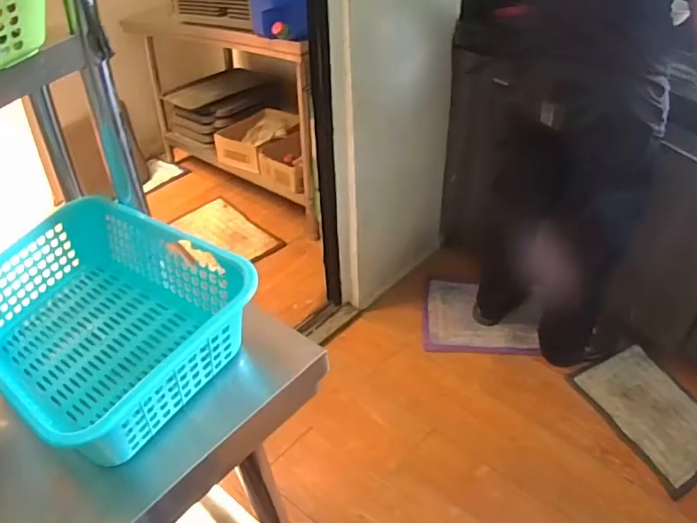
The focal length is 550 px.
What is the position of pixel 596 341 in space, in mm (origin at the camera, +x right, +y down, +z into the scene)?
(753, 225, 1534)

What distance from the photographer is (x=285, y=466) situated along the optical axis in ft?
4.394

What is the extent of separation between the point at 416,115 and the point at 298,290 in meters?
0.721

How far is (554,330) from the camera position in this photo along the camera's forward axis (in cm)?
153.7

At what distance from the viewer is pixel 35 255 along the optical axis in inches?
24.95

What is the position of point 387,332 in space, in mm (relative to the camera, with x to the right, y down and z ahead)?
(123, 222, 1696)

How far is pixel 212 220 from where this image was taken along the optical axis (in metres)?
2.226

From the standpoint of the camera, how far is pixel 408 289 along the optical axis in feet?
6.158

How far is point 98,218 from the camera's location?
671 millimetres

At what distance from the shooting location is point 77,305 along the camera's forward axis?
0.638 m

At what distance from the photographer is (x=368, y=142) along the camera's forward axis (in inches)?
54.35

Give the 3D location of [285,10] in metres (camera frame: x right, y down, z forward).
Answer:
(-0.181, -0.706, 1.405)

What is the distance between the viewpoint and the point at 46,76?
0.514 meters
